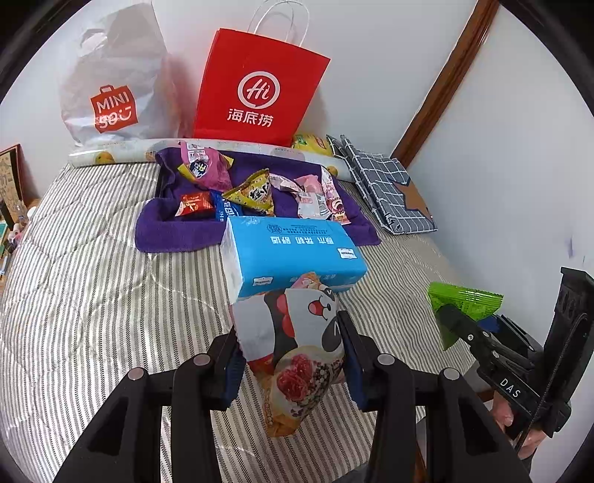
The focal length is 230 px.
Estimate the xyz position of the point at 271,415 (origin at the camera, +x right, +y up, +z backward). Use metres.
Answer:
(-0.009, -0.063, -0.075)

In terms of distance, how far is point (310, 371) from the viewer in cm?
7.8

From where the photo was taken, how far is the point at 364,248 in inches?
15.51

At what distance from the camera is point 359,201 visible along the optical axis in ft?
1.696

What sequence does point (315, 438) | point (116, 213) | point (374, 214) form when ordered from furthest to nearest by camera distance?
point (374, 214)
point (116, 213)
point (315, 438)

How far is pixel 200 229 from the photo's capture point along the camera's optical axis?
24.4 centimetres

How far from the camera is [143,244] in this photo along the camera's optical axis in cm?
22.5

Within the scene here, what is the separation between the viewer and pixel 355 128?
0.614 meters

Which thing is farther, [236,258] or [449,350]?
[449,350]

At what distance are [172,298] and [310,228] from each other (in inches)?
6.90

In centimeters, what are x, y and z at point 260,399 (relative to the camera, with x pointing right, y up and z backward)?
(-3.0, -13.1, -18.1)

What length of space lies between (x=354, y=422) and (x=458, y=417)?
19.6cm

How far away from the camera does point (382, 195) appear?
473 mm

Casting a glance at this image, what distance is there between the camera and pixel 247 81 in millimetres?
337

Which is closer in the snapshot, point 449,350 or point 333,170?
point 449,350

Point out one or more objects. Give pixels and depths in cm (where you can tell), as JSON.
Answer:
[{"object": "green snack bag", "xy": [462, 305], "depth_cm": 15.3}, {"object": "red paper bag", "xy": [256, 86], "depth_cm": 34.9}, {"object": "purple towel", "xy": [171, 230], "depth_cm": 22.9}, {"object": "panda-print snack bag", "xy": [297, 357], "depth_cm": 7.9}, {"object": "checked grey cloth", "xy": [385, 186], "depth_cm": 56.2}, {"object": "white plastic bag", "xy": [115, 82]}]

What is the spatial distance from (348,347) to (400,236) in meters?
0.457
